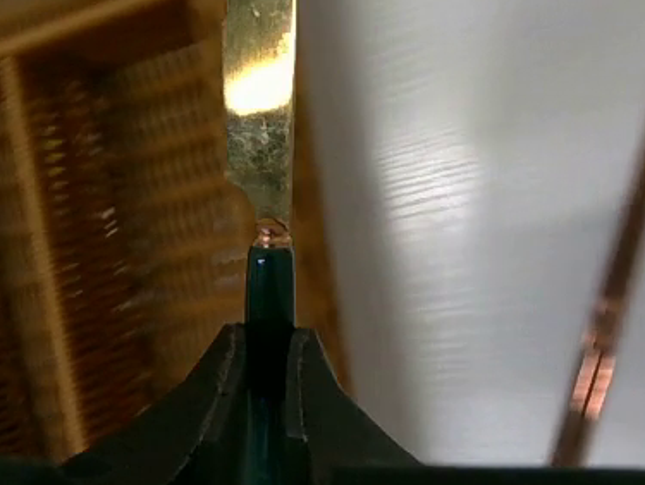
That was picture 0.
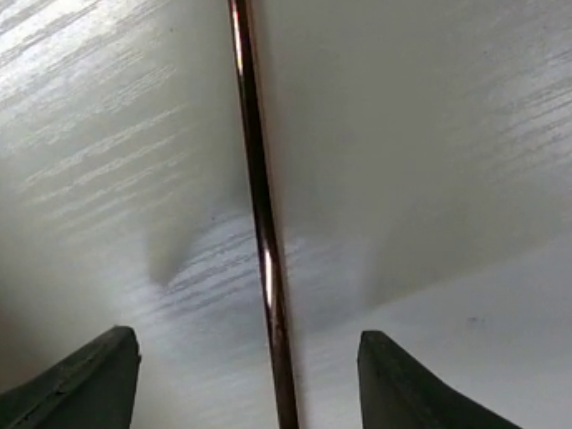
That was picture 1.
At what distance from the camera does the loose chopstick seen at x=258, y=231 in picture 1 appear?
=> 14.6cm
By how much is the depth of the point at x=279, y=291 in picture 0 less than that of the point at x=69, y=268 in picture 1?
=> 2.2cm
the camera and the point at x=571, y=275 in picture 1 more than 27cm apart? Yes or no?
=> no
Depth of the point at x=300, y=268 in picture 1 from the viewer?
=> 15.0cm
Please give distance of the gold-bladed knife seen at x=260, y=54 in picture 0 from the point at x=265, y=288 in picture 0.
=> 4.4cm
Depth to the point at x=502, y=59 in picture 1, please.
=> 12.6cm
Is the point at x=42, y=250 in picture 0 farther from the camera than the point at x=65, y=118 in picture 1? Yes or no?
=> yes
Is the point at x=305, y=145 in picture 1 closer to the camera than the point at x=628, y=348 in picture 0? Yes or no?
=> yes
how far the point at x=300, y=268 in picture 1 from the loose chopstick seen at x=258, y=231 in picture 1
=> 1.3cm
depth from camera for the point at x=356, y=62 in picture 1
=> 12.8cm
